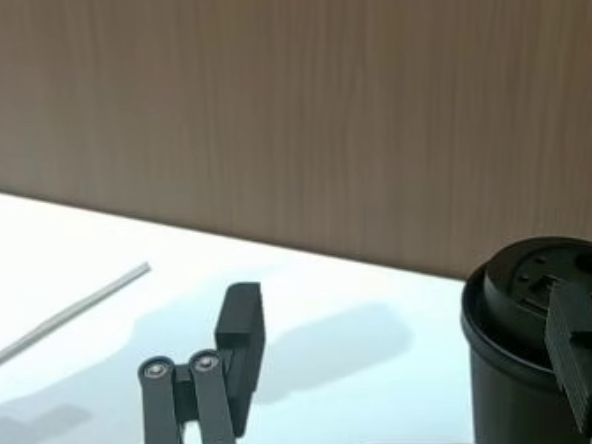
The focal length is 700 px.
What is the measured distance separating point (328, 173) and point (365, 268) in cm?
7.3

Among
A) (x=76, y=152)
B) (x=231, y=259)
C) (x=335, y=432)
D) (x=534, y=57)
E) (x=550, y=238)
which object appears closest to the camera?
(x=550, y=238)

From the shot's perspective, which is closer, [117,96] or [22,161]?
[117,96]

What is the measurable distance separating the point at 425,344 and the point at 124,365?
17.5cm

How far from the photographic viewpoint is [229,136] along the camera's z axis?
1.652 ft

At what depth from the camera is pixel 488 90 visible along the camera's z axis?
412 millimetres

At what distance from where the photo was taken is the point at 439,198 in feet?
1.505

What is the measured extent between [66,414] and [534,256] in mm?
253

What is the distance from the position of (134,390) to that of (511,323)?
219 millimetres

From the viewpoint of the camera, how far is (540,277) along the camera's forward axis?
0.913ft

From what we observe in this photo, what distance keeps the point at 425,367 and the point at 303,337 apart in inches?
3.00

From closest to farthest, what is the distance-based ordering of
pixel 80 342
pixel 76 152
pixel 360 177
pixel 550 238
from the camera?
1. pixel 550 238
2. pixel 80 342
3. pixel 360 177
4. pixel 76 152

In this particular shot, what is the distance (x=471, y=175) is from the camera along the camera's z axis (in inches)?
17.40

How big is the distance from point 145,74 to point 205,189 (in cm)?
9.5

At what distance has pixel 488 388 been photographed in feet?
0.914

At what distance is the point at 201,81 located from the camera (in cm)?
49.2

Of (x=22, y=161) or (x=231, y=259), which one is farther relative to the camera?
(x=22, y=161)

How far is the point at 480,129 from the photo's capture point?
0.425m

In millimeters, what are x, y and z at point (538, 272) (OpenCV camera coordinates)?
(100, 21, 282)

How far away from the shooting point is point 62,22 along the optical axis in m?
0.516

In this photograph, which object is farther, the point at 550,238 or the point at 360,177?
the point at 360,177

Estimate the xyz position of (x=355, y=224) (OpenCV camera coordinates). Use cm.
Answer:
(4.3, 0.1, 49.5)

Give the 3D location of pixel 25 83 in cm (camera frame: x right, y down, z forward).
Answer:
(-21.2, -11.0, 55.8)
